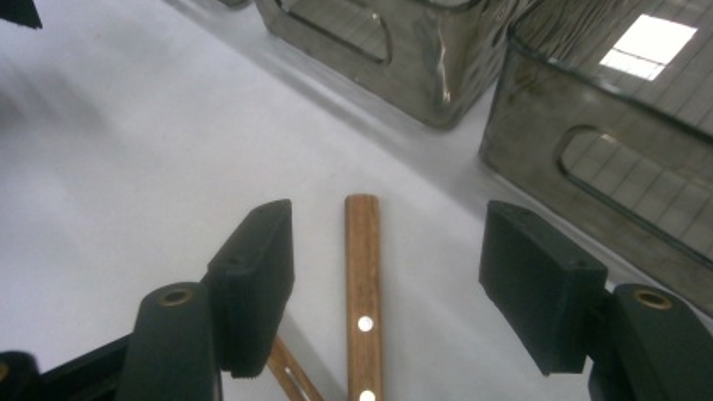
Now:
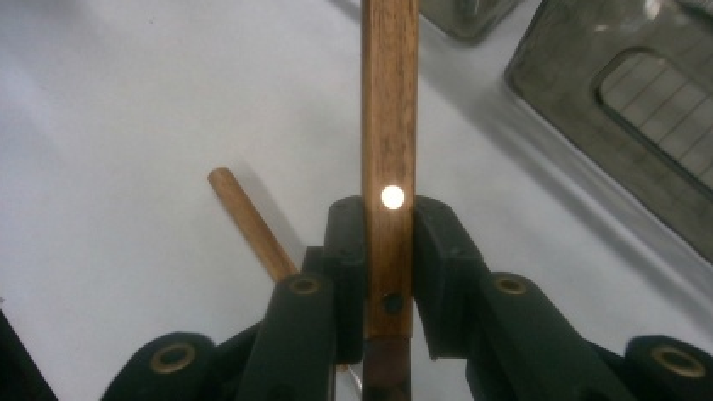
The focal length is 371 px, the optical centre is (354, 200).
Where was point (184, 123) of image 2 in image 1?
[187, 222]
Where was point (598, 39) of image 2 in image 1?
[546, 120]
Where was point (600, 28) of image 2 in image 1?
[547, 111]
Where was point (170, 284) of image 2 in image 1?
hidden
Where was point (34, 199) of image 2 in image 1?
[45, 305]
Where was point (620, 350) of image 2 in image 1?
out of view
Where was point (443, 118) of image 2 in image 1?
[427, 198]
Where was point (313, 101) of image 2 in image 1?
[304, 192]
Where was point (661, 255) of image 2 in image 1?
hidden
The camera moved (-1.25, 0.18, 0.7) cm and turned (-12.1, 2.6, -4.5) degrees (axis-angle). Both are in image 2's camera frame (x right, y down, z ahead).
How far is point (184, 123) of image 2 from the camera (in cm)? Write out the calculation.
In image 1: (187, 222)
Lens distortion: small
Without the rotation = (187, 222) rotated by (12.1, -2.6, 4.5) degrees = (166, 128)
Parallax in x = 166 - 184 = -18 px
Pixels from centre = 166 - 354 = -188 px
Depth = (focal length * move right - pixels from centre * move ahead) / parallax = (371 * (-1.25) - (-188) * 0.7) / (-18) = (-463.75 - (-131.6)) / (-18) = -332.15 / (-18) = 18.5 cm
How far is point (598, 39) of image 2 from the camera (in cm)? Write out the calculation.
In image 1: (546, 120)
Lens distortion: small
Without the rotation = (546, 120) rotated by (12.1, -2.6, 4.5) degrees = (546, 52)
Parallax in x = 546 - 598 = -52 px
Pixels from centre = 546 - 354 = 192 px
Depth = (focal length * move right - pixels from centre * move ahead) / parallax = (371 * (-1.25) - 192 * 0.7) / (-52) = (-463.75 - 134.4) / (-52) = -598.15 / (-52) = 11.5 cm
